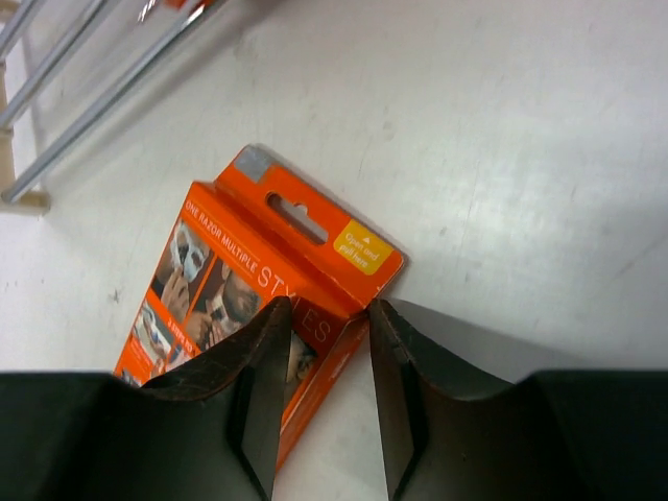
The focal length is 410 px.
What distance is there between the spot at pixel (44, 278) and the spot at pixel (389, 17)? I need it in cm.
31.7 centimetres
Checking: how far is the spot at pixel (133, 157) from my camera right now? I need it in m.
0.252 metres
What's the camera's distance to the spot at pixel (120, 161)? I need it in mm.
260 millimetres
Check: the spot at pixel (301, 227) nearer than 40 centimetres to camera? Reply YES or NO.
YES
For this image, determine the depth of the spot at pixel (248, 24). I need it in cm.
19.8 centimetres
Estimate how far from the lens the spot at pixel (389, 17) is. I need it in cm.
15.6 centimetres
